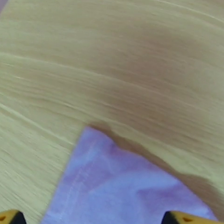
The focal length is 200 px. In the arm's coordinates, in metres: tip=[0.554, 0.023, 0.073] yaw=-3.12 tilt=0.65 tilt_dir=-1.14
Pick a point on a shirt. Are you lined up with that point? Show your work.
Shirt: at (122, 204)
Going straight down, the gripper lands at: (115, 196)
Offset right in the picture ≈ 0.005 m
Offset up in the picture ≈ -0.007 m
Picture right, in the arm's axes = (cos(yaw), sin(yaw)) = (cos(-3.12), sin(-3.12)) = (-1.000, -0.022)
Picture up, in the arm's axes = (-sin(yaw), cos(yaw)) = (0.022, -1.000)
Move = offset right * picture right + offset up * picture up = 0.005 * (-1.000, -0.022) + (-0.007) * (0.022, -1.000) = (-0.005, 0.007) m
New position = tip + move = (0.554, 0.023) + (-0.005, 0.007) = (0.549, 0.030) m
Length of the move = sqrt((-0.005)^2 + 0.007^2) = 0.009 m
Lined up (within 0.02 m)? 0.009 < 0.02, so yes
